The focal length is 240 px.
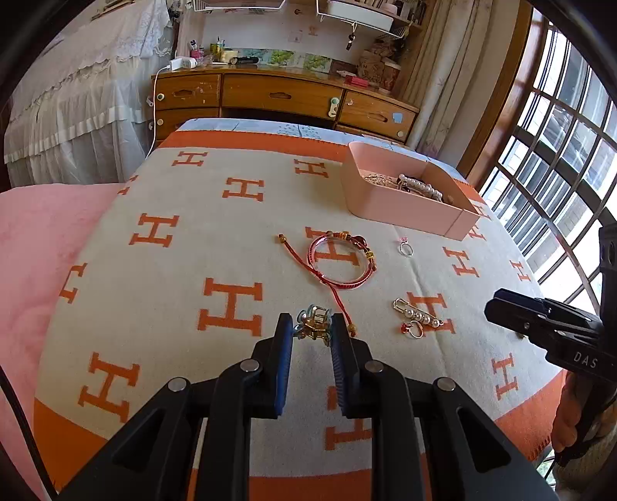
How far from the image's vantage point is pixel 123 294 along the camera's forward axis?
0.483ft

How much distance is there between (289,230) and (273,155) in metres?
0.165

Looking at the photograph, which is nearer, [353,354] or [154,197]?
[353,354]

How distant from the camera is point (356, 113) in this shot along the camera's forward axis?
33.17 inches

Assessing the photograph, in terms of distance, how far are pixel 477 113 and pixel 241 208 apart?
0.996m

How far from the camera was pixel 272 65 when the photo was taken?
96.5 centimetres

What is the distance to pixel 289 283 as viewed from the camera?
0.617ft

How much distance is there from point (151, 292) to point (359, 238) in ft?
0.623

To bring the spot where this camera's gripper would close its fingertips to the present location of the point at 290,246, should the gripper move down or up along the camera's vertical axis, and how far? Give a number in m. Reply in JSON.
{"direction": "up", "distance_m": 0.049}

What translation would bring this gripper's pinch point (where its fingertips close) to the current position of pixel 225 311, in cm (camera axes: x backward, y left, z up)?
(-3.2, 5.9, -0.1)

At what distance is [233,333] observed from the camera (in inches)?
6.01

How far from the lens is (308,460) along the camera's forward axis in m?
0.107

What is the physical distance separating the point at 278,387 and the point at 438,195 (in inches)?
12.32

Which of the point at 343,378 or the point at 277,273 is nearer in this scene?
the point at 343,378

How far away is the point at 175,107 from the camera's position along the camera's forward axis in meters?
0.752

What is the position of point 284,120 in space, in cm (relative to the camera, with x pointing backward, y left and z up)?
(-89.3, 9.9, 61.2)

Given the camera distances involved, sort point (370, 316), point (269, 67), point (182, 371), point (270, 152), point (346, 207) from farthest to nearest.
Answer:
1. point (269, 67)
2. point (270, 152)
3. point (346, 207)
4. point (370, 316)
5. point (182, 371)

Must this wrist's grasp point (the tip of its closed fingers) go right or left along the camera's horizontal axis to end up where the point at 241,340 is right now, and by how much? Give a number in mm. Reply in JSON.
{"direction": "left", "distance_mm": 44}

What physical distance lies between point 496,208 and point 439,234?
0.712m

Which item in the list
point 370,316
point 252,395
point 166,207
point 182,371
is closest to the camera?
point 252,395

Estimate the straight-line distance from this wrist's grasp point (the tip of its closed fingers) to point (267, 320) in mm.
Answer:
44

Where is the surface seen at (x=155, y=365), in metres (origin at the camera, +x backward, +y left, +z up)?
(-0.124, 0.101, -0.069)

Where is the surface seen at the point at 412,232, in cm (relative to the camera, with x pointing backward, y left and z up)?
(-26.9, -12.9, 3.6)

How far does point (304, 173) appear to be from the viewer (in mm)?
304

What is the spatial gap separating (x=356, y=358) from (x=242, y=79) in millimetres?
1026

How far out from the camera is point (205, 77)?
0.678 metres

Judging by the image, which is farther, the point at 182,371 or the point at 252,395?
the point at 182,371
